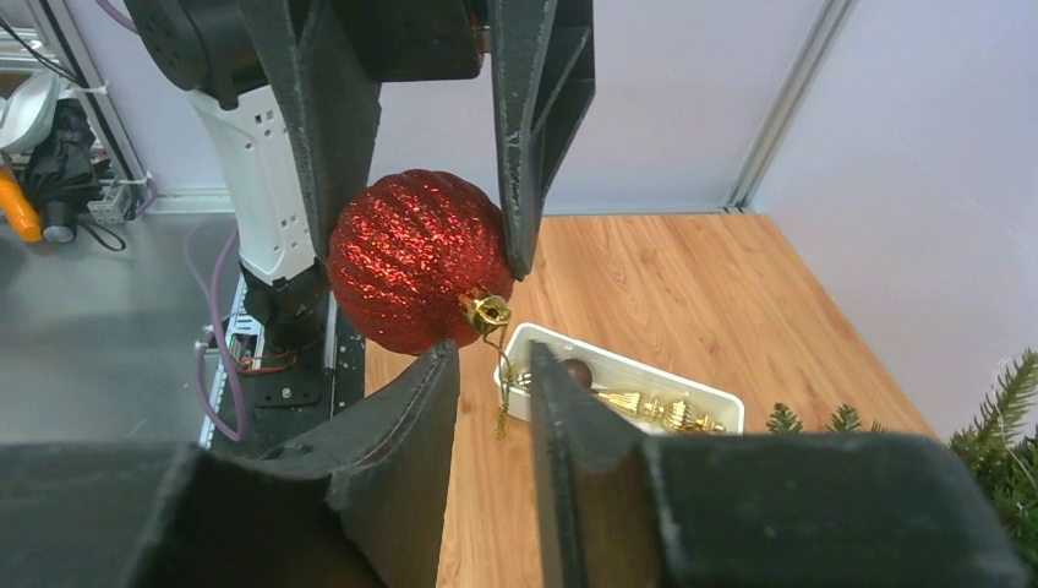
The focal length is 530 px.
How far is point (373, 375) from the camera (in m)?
0.630
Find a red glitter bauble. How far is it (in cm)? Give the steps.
Position in the image: (416, 248)
Edge pixels: (331, 278), (504, 245)
Apparent size = √((504 − 331)² + (278 − 245)²) = 176 px
Actual size ≈ 5.0 cm
Depth = focal length × actual size / apparent size = 530 × 5.0 / 176 = 15.1 cm
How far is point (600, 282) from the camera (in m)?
0.785
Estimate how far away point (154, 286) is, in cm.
68.2
